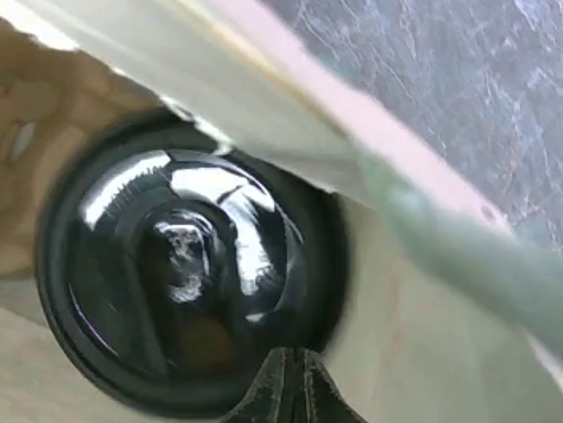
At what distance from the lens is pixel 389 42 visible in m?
0.331

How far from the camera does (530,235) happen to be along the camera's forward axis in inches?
14.43

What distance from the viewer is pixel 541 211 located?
0.367 meters

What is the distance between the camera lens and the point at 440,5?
1.106 feet

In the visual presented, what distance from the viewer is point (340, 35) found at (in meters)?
0.323

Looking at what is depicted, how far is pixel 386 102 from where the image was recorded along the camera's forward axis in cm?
33.3

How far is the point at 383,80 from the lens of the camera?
0.331 m

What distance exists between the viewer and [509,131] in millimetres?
356

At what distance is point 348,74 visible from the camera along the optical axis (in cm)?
32.6
